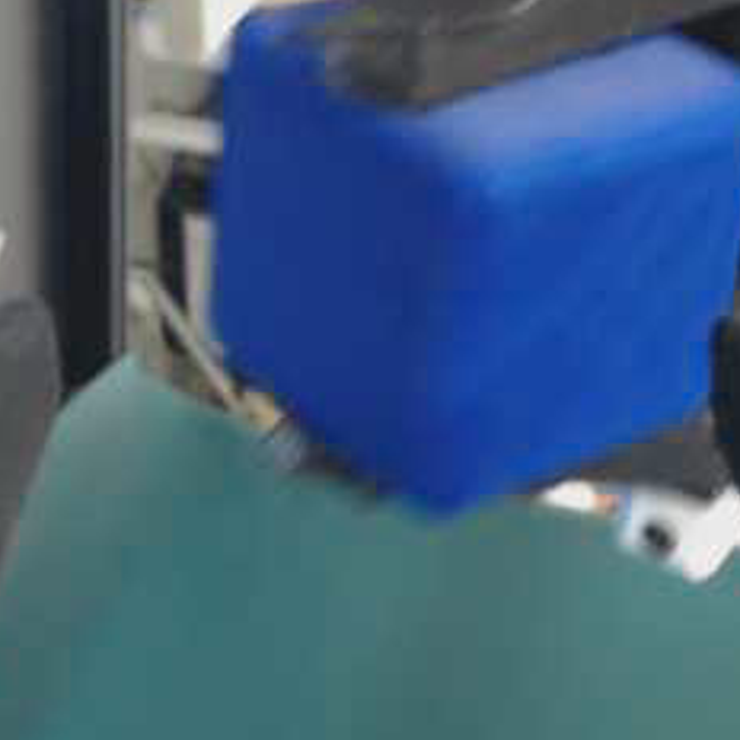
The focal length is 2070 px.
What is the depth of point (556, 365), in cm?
19.1
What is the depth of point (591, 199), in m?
0.185
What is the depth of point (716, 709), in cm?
74.0
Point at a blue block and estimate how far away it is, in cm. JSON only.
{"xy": [480, 285], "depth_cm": 17.9}
